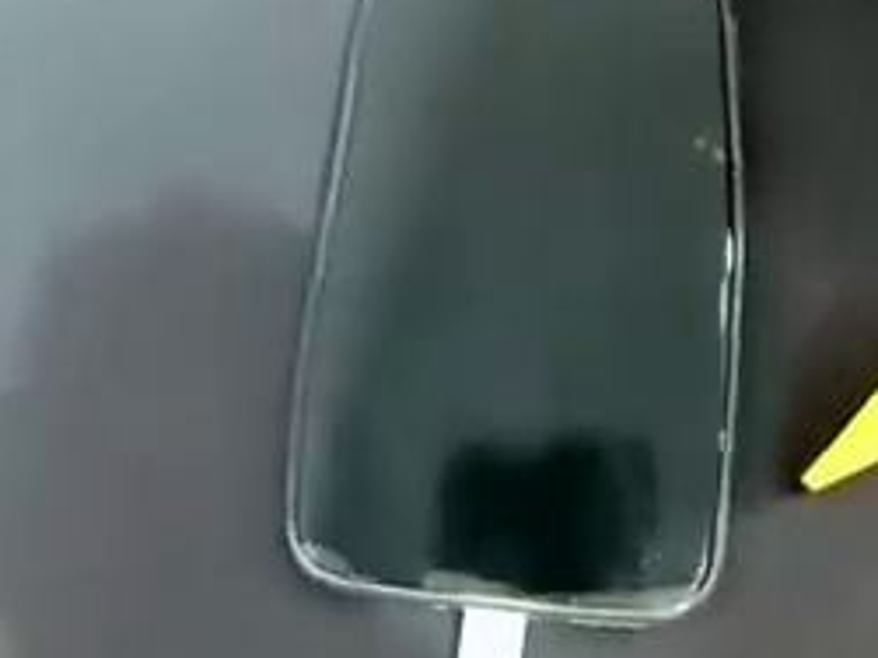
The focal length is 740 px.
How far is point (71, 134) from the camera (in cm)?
15.6
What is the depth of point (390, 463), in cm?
13.0
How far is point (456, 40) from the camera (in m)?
0.142
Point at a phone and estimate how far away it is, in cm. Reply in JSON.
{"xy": [519, 351], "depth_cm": 12.9}
